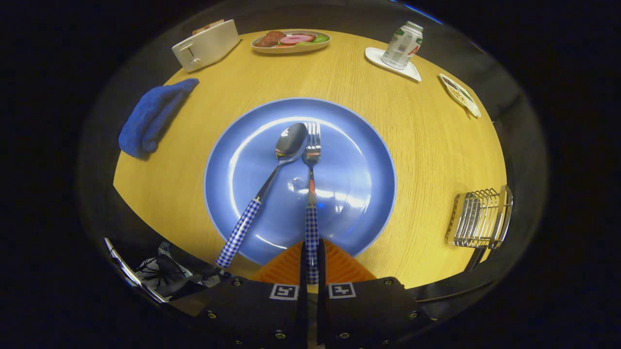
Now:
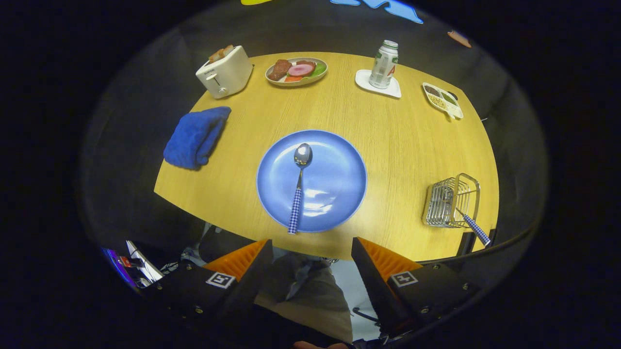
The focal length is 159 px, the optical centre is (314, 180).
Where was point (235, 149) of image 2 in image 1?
[190, 129]
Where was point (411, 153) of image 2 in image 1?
[440, 149]
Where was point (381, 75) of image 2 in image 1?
[400, 53]
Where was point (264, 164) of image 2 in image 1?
[222, 147]
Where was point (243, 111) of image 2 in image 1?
[213, 83]
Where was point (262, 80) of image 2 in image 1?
[246, 49]
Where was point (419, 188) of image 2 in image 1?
[448, 198]
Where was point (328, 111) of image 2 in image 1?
[330, 80]
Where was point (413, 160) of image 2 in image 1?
[442, 159]
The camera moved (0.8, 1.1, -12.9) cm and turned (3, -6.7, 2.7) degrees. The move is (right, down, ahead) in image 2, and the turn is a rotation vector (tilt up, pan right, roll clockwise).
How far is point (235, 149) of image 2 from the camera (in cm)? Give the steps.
Match in image 1: (190, 129)
Lens distortion: too large to triangulate
Estimated depth ≈ 34.5 cm
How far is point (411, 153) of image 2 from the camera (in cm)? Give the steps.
Match in image 1: (440, 149)
Lens distortion: too large to triangulate
Estimated depth ≈ 30.3 cm
